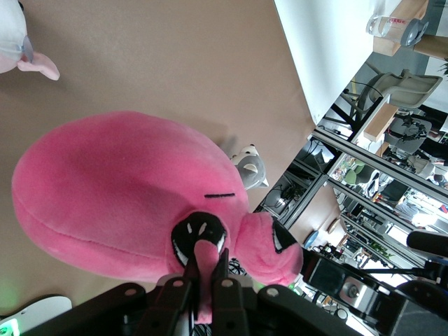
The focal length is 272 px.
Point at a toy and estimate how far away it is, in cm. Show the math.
Location: (118, 188)
Opposite edges: (12, 194), (247, 199)
Size in pixels = sqrt((247 - 12)^2 + (199 - 194)^2) = 235 px
Real size: about 15.1 cm
Depth = focal length * real size / size in pixels = 272 * 15.1 / 235 = 17.5 cm
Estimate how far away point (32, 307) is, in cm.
61.2
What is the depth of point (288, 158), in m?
1.136
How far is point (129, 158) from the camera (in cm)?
17.3
